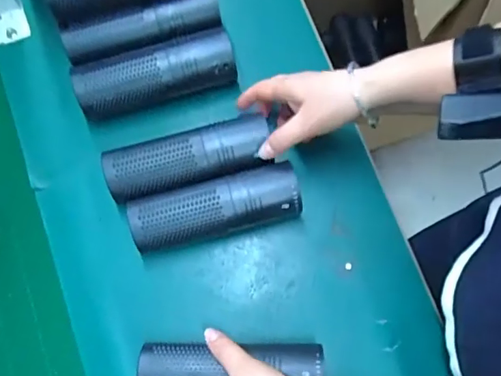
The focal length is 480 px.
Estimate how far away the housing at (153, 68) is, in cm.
52.3
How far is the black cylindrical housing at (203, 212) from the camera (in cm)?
47.8
